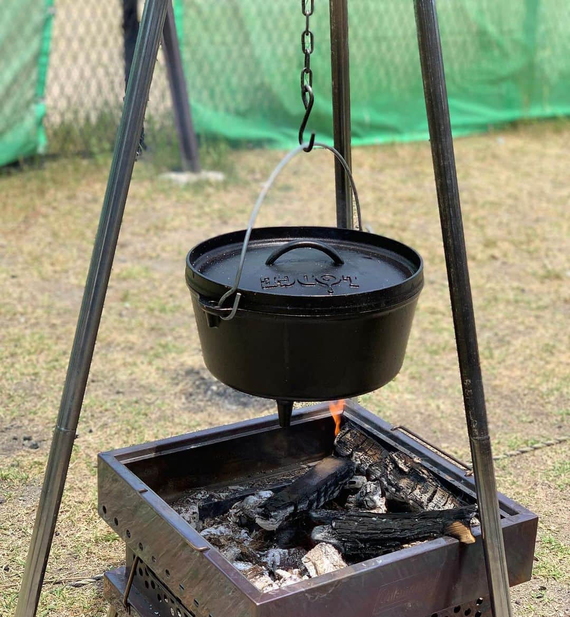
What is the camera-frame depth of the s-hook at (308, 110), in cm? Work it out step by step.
Edge pixels: (306, 84), (306, 152)
Physical span across the view: about 17.1 cm
Apparent span = 152 - 84 = 68 px
Focal length: about 850 px
Distance = focal length * physical span / apparent span = 850 * 17.1 / 68 = 213.8 cm
